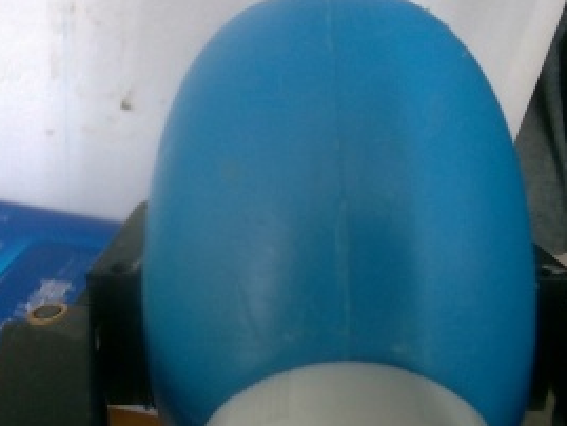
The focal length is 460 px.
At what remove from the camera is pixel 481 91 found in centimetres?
7.4

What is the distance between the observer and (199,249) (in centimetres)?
6.6

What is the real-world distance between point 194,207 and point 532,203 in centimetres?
40.7

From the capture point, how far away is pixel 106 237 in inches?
11.85

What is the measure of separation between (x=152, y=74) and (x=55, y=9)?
6.9cm

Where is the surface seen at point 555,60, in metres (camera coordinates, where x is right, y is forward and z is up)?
(0.213, 0.365, 0.120)

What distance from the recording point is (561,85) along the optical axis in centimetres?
36.9

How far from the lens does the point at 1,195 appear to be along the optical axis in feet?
1.042

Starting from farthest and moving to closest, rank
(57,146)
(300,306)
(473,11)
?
(57,146)
(473,11)
(300,306)

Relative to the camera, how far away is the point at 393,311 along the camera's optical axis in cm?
6.2

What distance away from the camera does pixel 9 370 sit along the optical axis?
0.059 metres

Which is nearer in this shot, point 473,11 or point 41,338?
point 41,338

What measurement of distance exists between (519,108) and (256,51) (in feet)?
0.895

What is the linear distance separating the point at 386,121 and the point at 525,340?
1.52 inches

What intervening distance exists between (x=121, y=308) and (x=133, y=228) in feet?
0.065

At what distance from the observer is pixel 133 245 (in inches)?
3.34

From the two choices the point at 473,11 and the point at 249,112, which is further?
the point at 473,11

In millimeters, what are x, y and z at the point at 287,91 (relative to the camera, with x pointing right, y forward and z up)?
(1, 69, 18)

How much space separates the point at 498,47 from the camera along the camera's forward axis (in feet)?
0.920

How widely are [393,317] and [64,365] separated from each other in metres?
0.045

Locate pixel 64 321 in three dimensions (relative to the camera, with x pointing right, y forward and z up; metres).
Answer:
(-0.034, 0.069, -0.017)

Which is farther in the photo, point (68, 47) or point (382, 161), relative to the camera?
point (68, 47)

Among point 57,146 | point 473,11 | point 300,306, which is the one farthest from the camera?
point 57,146
